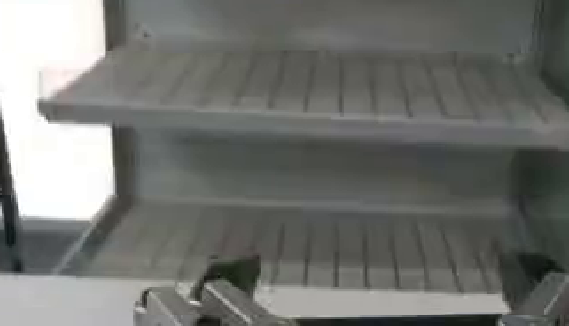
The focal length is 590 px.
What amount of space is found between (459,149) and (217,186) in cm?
57.0

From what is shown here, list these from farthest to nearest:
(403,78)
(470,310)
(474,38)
(474,38) > (403,78) > (470,310)

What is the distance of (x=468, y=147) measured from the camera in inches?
50.72

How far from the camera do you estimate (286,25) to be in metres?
1.270

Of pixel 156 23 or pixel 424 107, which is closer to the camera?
pixel 424 107

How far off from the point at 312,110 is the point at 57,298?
1.949 ft

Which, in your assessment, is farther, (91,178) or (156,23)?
(91,178)

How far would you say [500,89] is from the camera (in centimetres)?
106.2

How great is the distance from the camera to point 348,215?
138.3 cm

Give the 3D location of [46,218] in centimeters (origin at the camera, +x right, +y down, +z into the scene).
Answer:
(-66.8, 15.7, 178.8)

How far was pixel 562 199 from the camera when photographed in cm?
106.5

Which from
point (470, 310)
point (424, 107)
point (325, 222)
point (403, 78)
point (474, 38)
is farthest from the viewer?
point (325, 222)

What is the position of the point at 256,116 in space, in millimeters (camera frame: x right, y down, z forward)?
(-42, -75, 946)

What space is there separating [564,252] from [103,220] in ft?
3.139

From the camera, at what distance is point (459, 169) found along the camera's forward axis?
131.6 centimetres

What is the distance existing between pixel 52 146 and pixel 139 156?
432mm

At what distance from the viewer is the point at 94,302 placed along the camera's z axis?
42.7 cm

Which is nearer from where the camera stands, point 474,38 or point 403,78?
point 403,78

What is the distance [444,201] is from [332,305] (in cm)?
99.7

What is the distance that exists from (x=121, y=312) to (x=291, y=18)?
949mm

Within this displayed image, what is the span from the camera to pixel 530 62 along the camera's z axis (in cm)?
121.0

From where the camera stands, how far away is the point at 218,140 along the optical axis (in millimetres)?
1366

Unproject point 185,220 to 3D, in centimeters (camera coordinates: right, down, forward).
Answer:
(-21.8, 12.9, 137.8)
